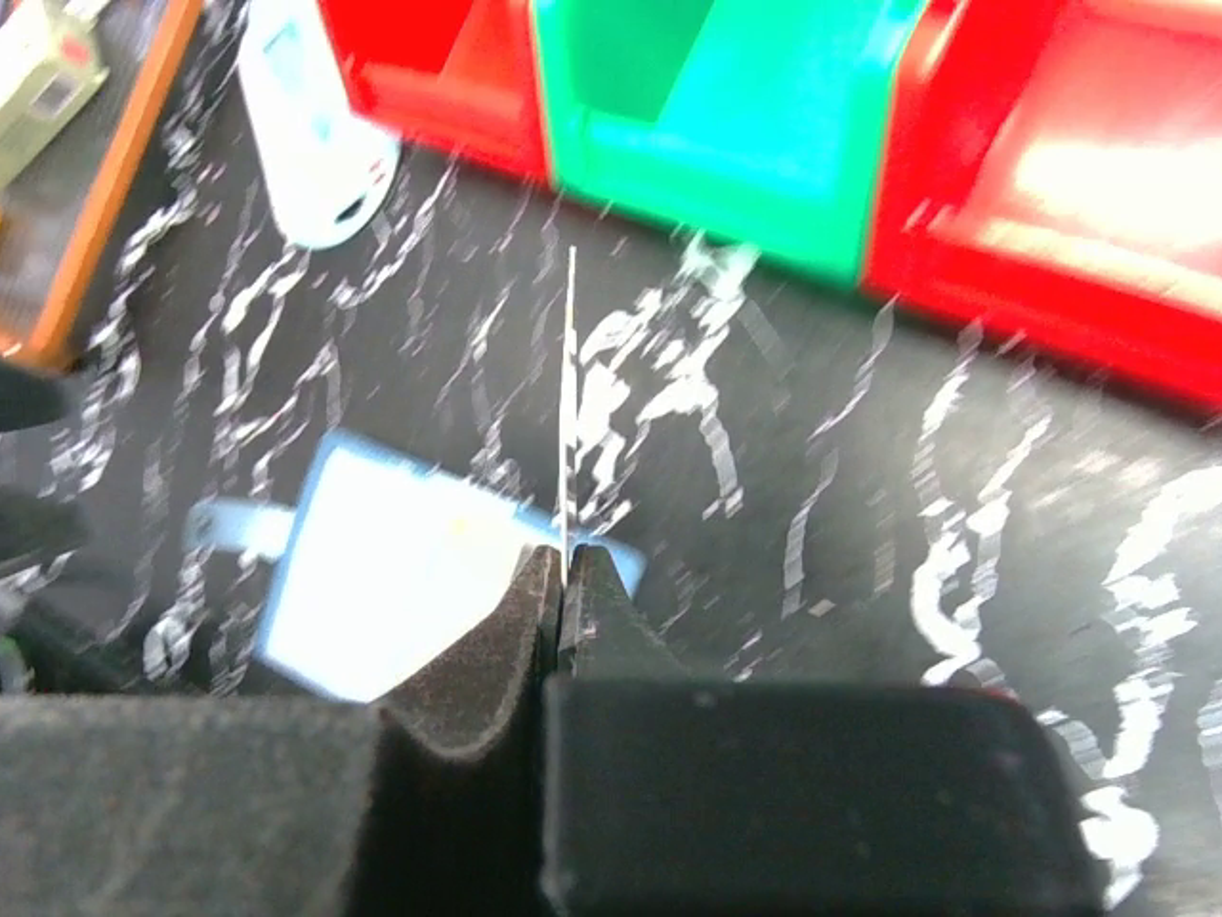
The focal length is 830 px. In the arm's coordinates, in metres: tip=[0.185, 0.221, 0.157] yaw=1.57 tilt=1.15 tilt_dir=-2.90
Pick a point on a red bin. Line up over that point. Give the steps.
Red bin: pixel (1175, 287)
Where the gripper would land: (782, 601)
Offset right in the picture ≈ 0.113 m
Offset up in the picture ≈ 0.067 m
Picture right, in the arm's axes = (cos(yaw), sin(yaw)) = (cos(1.57), sin(1.57)) = (0.001, 1.000)
Picture up, in the arm's axes = (-sin(yaw), cos(yaw)) = (-1.000, 0.001)
Move = offset right × picture right + offset up × picture up = 0.113 × (0.001, 1.000) + 0.067 × (-1.000, 0.001) = (-0.067, 0.113) m
Target = tip + move = (0.185, 0.221) + (-0.067, 0.113) = (0.118, 0.334) m
Length of the move = √((-0.067)² + 0.113²) = 0.131 m
Already lined up (within 0.02 m)? 0.131 ≥ 0.02, so no
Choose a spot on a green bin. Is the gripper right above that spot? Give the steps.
Green bin: pixel (716, 115)
Where the gripper would land: (782, 601)
Offset right in the picture ≈ -0.012 m
Offset up in the picture ≈ 0.178 m
Picture right, in the arm's axes = (cos(yaw), sin(yaw)) = (cos(1.57), sin(1.57)) = (0.001, 1.000)
Picture up, in the arm's axes = (-sin(yaw), cos(yaw)) = (-1.000, 0.001)
Move = offset right × picture right + offset up × picture up = -0.012 × (0.001, 1.000) + 0.178 × (-1.000, 0.001) = (-0.178, -0.012) m
Target = tip + move = (0.185, 0.221) + (-0.178, -0.012) = (0.007, 0.209) m
Length of the move = √((-0.178)² + (-0.012)²) = 0.178 m
Lined up (within 0.02 m)? 0.178 ≥ 0.02, so no
